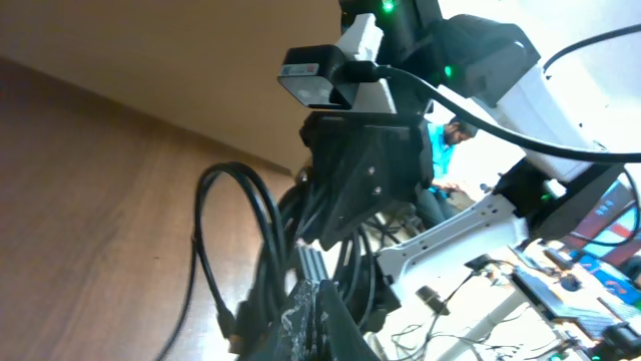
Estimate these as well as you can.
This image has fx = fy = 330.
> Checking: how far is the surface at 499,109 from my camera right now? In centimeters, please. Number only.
32.1
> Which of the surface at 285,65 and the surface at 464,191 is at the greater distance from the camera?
surface at 464,191
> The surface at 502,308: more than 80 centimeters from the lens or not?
yes
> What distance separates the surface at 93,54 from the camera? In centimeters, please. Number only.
70.5
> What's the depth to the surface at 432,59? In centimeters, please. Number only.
28.8
